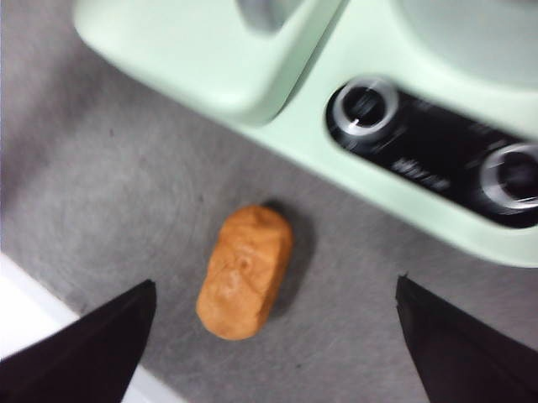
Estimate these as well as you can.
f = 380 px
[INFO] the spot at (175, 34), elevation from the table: 89 millimetres.
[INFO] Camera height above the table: 285 millimetres.
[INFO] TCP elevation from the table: 163 millimetres.
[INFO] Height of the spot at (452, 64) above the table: 63 millimetres.
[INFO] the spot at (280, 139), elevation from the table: 56 millimetres.
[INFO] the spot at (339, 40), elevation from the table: 55 millimetres.
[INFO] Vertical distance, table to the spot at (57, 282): 0 millimetres.
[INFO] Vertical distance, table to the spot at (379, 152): 58 millimetres.
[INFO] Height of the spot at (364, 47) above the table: 55 millimetres.
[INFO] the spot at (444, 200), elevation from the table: 57 millimetres.
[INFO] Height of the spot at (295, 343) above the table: 0 millimetres.
